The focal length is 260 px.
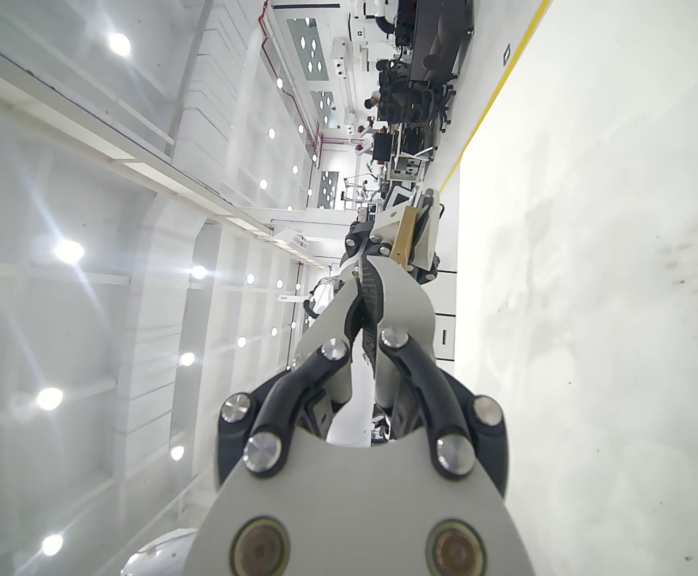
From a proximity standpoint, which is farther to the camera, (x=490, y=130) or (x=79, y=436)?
(x=79, y=436)

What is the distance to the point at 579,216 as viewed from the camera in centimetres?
22.8

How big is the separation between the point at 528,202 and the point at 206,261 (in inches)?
177.33

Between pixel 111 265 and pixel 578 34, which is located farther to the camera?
pixel 111 265

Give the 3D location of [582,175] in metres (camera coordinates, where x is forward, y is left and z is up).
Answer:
(0.226, -0.209, 0.090)

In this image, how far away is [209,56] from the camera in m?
3.31

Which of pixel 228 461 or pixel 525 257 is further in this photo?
pixel 525 257

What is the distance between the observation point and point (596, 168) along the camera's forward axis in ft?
0.69

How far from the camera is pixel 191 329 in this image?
12.748 feet

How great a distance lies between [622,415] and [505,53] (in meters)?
2.79

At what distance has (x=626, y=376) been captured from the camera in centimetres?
16.8

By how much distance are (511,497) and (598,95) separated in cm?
43.6

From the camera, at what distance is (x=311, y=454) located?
61 millimetres

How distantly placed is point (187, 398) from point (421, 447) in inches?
192.86

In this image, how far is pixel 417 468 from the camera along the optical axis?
5.9 cm

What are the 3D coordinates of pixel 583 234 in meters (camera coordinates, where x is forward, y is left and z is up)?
(0.221, -0.205, 0.035)

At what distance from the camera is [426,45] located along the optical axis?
3169mm

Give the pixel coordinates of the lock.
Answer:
(406, 234)
